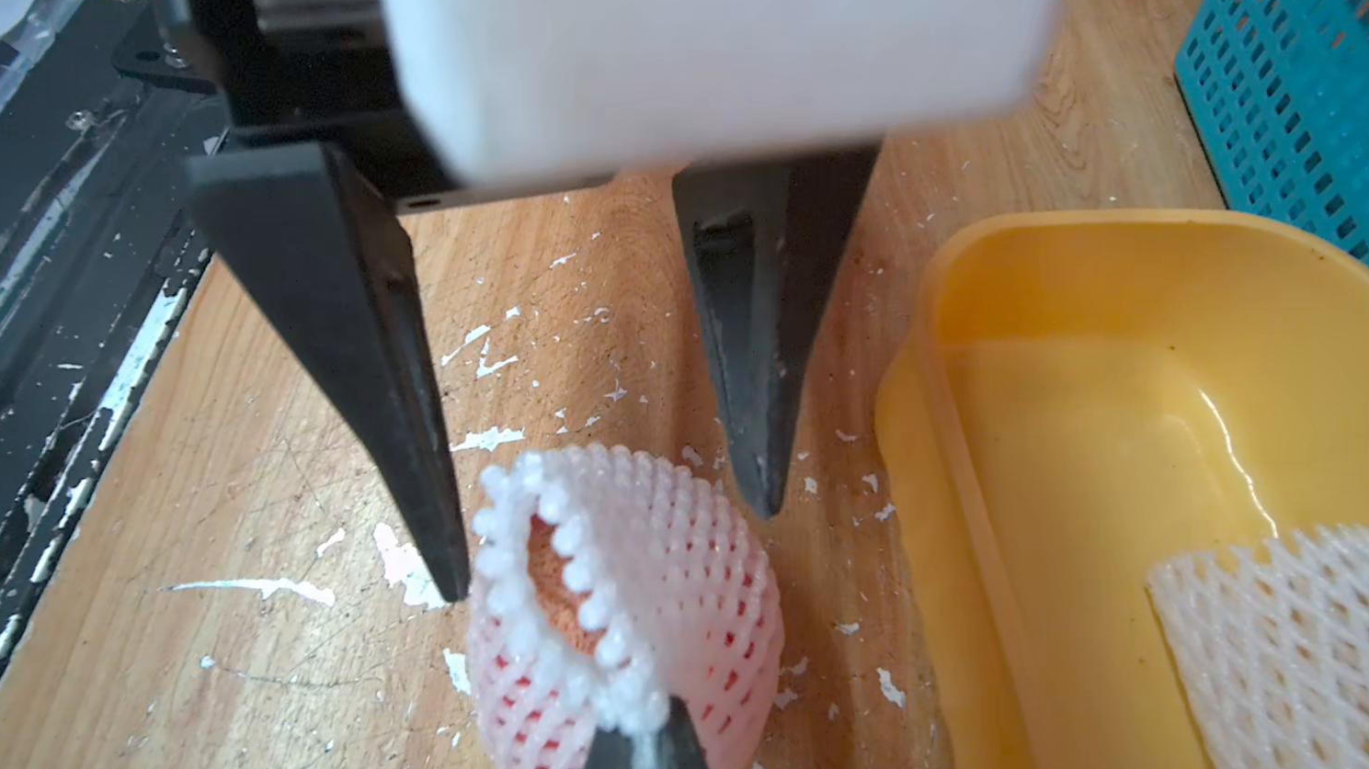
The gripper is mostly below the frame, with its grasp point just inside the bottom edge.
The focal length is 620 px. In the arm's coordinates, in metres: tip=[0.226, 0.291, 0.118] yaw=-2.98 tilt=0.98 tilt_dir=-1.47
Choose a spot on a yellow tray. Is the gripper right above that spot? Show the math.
Yellow tray: at (1163, 385)
Where the gripper would land: (617, 743)
Gap right in the picture ≈ 0.215 m
Gap up in the picture ≈ 0.119 m
Picture right, in the arm's axes = (cos(yaw), sin(yaw)) = (cos(-2.98), sin(-2.98)) = (-0.987, -0.161)
Picture up, in the arm's axes = (-sin(yaw), cos(yaw)) = (0.161, -0.987)
Move = gap right · picture right + gap up · picture up = 0.215 · (-0.987, -0.161) + 0.119 · (0.161, -0.987) = (-0.193, -0.152) m
Goal = tip + move = (0.226, 0.291) + (-0.193, -0.152) = (0.033, 0.139) m
Distance to move = √((-0.193)² + (-0.152)²) = 0.246 m
Lined up (within 0.02 m)? 0.246 ≥ 0.02, so no
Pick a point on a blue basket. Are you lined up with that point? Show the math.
Blue basket: at (1365, 44)
Where the gripper would land: (617, 743)
Gap right in the picture ≈ 0.259 m
Gap up in the picture ≈ 0.206 m
Picture right, in the arm's axes = (cos(yaw), sin(yaw)) = (cos(-2.98), sin(-2.98)) = (-0.987, -0.161)
Picture up, in the arm's axes = (-sin(yaw), cos(yaw)) = (0.161, -0.987)
Move = gap right · picture right + gap up · picture up = 0.259 · (-0.987, -0.161) + 0.206 · (0.161, -0.987) = (-0.222, -0.245) m
Goal = tip + move = (0.226, 0.291) + (-0.222, -0.245) = (0.004, 0.046) m
Distance to move = √((-0.222)² + (-0.245)²) = 0.331 m
Lined up (within 0.02 m)? 0.331 ≥ 0.02, so no
